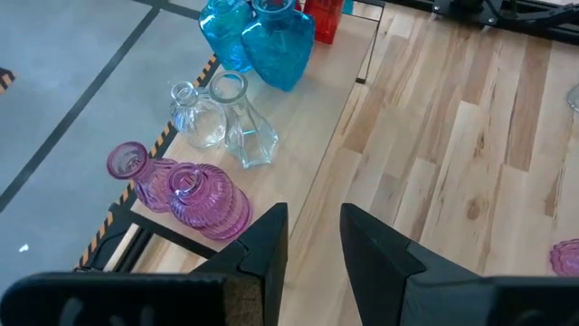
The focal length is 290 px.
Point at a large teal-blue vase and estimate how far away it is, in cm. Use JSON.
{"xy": [278, 33], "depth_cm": 32.8}
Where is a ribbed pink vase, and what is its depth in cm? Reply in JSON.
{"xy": [210, 203], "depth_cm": 25.5}
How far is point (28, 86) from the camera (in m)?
1.756
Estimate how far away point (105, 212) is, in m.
1.413
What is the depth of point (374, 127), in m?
0.542
